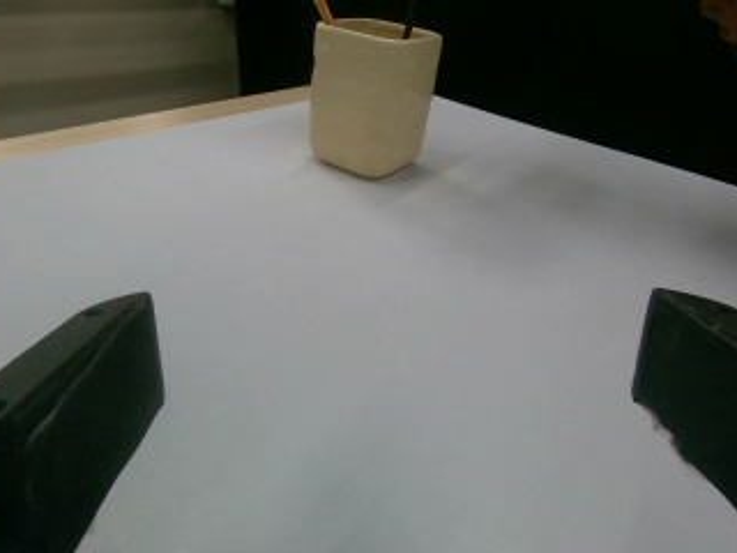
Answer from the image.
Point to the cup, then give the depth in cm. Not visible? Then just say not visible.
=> (x=371, y=97), 37.5 centimetres
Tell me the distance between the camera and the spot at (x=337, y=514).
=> about 17.6 centimetres
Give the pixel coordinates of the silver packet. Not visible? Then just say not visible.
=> not visible
